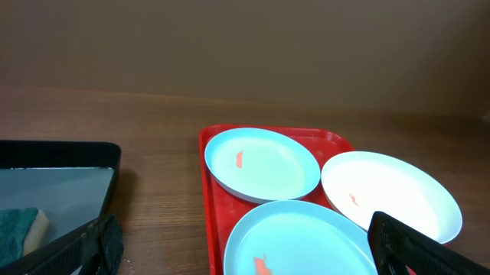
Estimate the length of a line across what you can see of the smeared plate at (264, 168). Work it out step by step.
True span ≈ 18.3 cm
Edge pixels: (204, 155), (319, 178)
Span in the image = √((319 - 204)² + (178 - 155)²) = 117 px
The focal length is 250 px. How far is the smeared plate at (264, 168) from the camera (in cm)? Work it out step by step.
Distance from the camera = focal length · true span / span in the image = 250 · 18.3 / 117 = 39.1 cm
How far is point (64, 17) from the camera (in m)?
0.478
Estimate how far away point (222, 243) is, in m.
0.281
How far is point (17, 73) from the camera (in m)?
0.514
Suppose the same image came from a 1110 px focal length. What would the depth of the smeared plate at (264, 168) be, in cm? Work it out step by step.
Distance from the camera = focal length · true span / span in the image = 1110 · 18.3 / 117 = 173.6 cm
